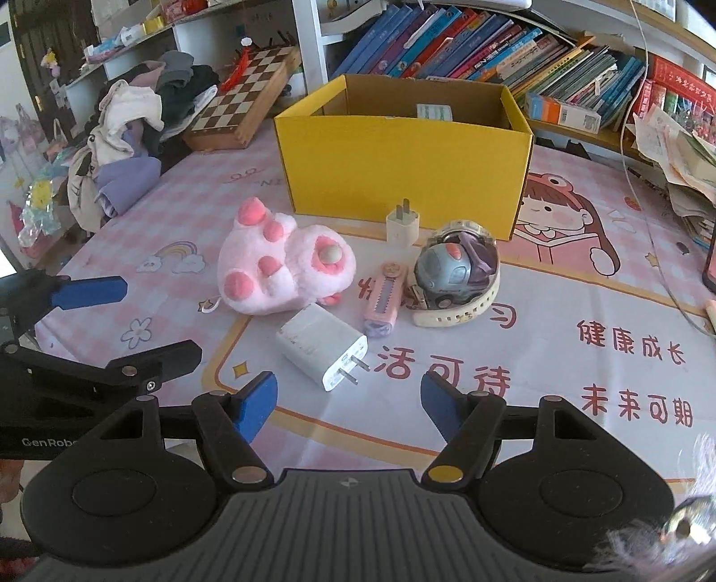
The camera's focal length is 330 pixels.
larger camera distance the cream watch strap at 456,314 or the small white plug at 403,224: the small white plug
closest to lens, the open yellow cardboard box at 403,175 or the pink plush paw toy at 278,269: the pink plush paw toy
the small white plug at 403,224 / the open yellow cardboard box at 403,175 distance: 1.8 inches
distance from the pink plush paw toy at 278,269 to the cream watch strap at 456,314: 5.2 inches
nearer item, the spot at pixel 534,364 vs the wooden chessboard at 244,101: the spot at pixel 534,364
Euclidean the pink utility knife at 385,300–the wooden chessboard at 244,101: 19.6 inches
depth reading for the large white charger at 322,347: 8.6 inches
